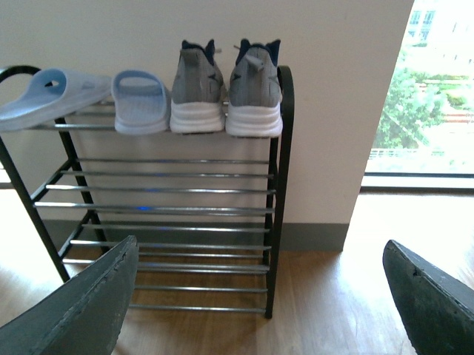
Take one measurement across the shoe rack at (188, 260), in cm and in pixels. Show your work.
True span ≈ 47.4 cm
Edge pixels: (8, 173), (285, 192)
Apparent span = √((285 − 8)² + (192 − 173)²) = 278 px
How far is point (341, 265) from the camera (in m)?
0.892
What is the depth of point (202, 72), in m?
0.432
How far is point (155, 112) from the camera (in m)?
0.477
